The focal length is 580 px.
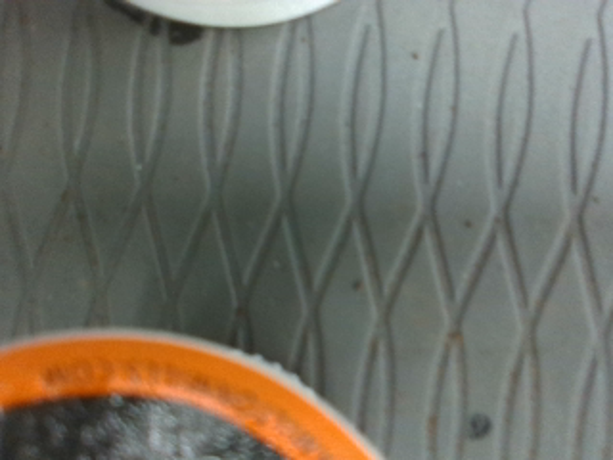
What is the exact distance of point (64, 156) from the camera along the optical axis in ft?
0.271

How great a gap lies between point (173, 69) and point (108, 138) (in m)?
0.013

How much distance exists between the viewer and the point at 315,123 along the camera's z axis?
3.21 inches

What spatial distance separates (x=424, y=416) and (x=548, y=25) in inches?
2.21

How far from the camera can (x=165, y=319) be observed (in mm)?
82

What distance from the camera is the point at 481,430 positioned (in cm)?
8.1

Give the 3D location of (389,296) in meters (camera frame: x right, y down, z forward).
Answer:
(0.010, 0.009, 0.081)

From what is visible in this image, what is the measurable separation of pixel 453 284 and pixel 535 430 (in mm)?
23

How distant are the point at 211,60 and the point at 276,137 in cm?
1.4

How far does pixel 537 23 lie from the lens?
0.081 m

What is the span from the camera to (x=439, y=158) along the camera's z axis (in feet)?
0.266

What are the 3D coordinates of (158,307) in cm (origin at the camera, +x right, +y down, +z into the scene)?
(-2.2, 1.1, 8.2)

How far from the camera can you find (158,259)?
0.270 feet

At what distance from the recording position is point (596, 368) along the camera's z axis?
8.1 centimetres

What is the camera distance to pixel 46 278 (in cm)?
8.3

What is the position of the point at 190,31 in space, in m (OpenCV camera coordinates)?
(-0.017, -0.027, 0.082)

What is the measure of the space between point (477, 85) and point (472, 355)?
0.037 metres
